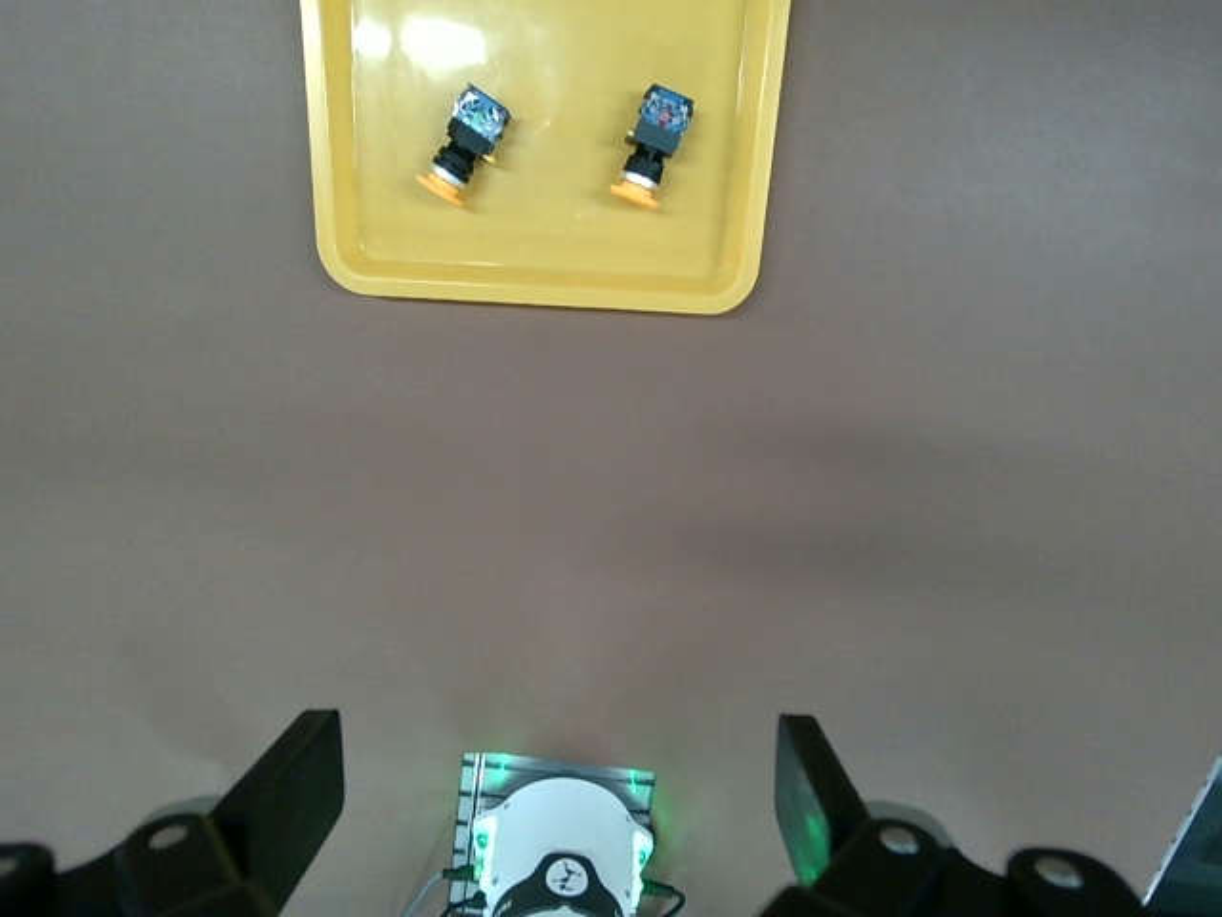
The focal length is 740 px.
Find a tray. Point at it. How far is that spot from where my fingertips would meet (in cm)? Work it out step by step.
Where the fingertips would meet: pixel (567, 730), depth ~ 16.4 cm
Tray: pixel (541, 237), depth ~ 57.8 cm
Ahead = object depth - fingertip depth = 57.8 - 16.4 = 41.4 cm
Right of the fingertips ~ -4.8 cm
Down from the fingertips ~ -23.5 cm
Straight-line distance = sqrt(ahead**2 + right**2 + down**2) = sqrt(41.4**2 + (-4.8)**2 + (-23.5)**2) = 47.8 cm
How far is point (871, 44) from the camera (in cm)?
53.5
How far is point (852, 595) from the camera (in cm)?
68.6
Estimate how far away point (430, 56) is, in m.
0.533
